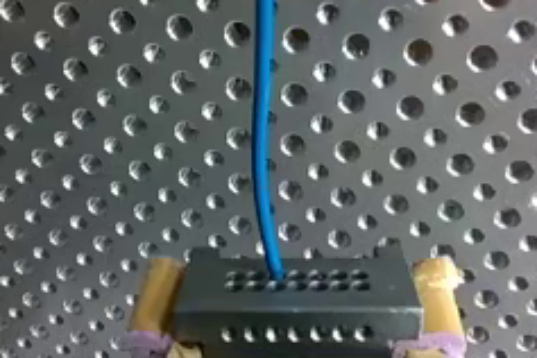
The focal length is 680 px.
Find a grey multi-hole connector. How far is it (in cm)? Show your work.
Position in the image: (331, 313)
Edges: (177, 306), (417, 303)
Apparent span = sqrt((417 - 177)^2 + (306 - 303)^2) = 240 px
Physical span ≈ 4.1 cm
Distance from the camera = focal length * physical span / apparent span = 680 * 4.1 / 240 = 11.6 cm
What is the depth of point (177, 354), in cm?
12.1
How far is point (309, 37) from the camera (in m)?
0.23
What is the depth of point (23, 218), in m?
0.29
